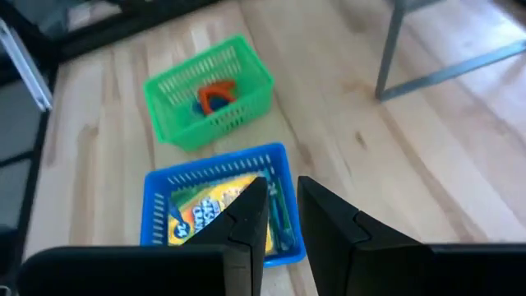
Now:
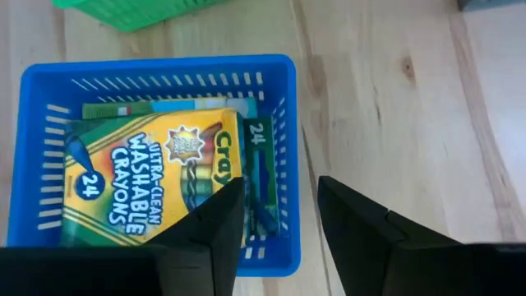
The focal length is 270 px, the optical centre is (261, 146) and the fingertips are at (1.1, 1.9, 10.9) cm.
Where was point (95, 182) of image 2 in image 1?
[184, 227]
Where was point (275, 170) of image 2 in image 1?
[286, 207]
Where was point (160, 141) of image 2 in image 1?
[218, 199]
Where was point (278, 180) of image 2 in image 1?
[288, 212]
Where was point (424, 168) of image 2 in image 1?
[386, 194]
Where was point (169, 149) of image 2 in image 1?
[223, 202]
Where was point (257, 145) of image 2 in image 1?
[273, 195]
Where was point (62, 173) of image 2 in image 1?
[165, 225]
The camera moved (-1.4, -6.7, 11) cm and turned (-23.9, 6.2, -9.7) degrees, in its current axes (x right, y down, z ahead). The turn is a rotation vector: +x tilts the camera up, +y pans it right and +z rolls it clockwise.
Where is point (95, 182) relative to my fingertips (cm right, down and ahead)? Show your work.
In image 1: (184, 227)
Lens distortion: small
Without the rotation = (184, 227) rotated by (23.9, -6.2, 9.7) degrees = (150, 96)
Disparity in y = 96 - 182 = -86 px
Pixels from centre = 96 - 146 = -50 px
Depth = (focal length * move down - pixels from centre * move ahead) / disparity = (270 * (-6.7) - (-50) * 11) / (-86) = (-1809 - (-550)) / (-86) = -1259 / (-86) = 14.6 cm
Right of the camera = (x - centre x) * depth / focal length = (95 - 261) * 14.6 / 270 = -9.0 cm
Down from the camera = (y - centre y) * depth / focal length = (182 - 146) * 14.6 / 270 = 1.9 cm
Offset = (right, down, depth) - fingertips = (-9.0, 1.9, 14.6) - (1.1, 1.9, 10.9) = (-10.1, 0.0, 3.7) cm
Would closing now pinch that exact spot? no
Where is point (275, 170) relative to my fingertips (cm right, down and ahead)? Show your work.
In image 1: (286, 207)
Lens distortion: small
Without the rotation = (286, 207) rotated by (23.9, -6.2, 9.7) degrees = (255, 94)
Disparity in y = 94 - 170 = -76 px
Pixels from centre = 94 - 146 = -52 px
Depth = (focal length * move down - pixels from centre * move ahead) / disparity = (270 * (-6.7) - (-52) * 11) / (-76) = (-1809 - (-572)) / (-76) = -1237 / (-76) = 16.3 cm
Right of the camera = (x - centre x) * depth / focal length = (275 - 261) * 16.3 / 270 = 0.8 cm
Down from the camera = (y - centre y) * depth / focal length = (170 - 146) * 16.3 / 270 = 1.4 cm
Offset = (right, down, depth) - fingertips = (0.8, 1.4, 16.3) - (1.1, 1.9, 10.9) = (-0.3, -0.5, 5.4) cm
Would closing now pinch that exact spot? no
